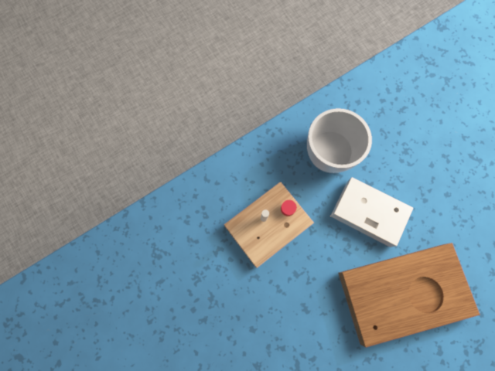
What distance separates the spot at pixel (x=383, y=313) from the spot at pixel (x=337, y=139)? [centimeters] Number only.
24.3
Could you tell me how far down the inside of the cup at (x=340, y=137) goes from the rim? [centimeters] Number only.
5.2
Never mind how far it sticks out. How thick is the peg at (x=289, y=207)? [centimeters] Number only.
2.0
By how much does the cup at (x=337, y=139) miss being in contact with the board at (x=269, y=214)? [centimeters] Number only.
5.2
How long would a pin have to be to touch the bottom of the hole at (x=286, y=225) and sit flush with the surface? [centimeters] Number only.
0.5
